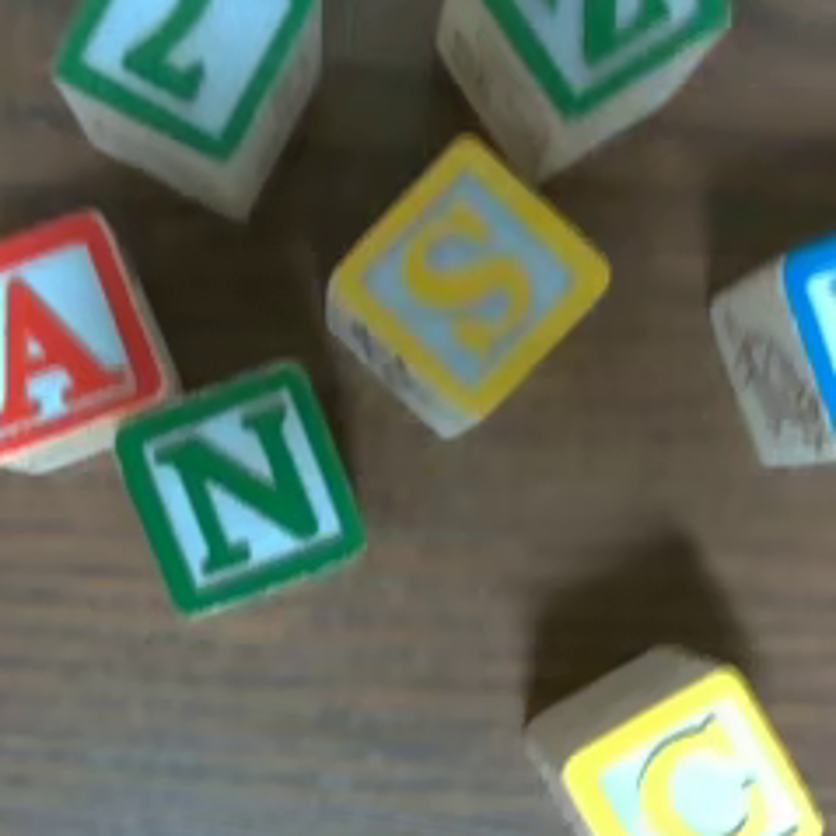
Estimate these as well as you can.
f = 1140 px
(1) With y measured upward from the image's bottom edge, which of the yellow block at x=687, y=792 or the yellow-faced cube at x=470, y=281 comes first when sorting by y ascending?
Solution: The yellow block
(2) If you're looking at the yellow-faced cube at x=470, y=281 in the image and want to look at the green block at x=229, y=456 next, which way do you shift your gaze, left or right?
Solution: Left
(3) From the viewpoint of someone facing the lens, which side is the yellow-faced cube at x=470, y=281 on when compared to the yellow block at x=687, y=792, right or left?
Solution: Right
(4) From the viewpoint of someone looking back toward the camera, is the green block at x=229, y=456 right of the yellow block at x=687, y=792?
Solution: Yes
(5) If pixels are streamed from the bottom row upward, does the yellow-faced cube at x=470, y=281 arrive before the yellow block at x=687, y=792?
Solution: No
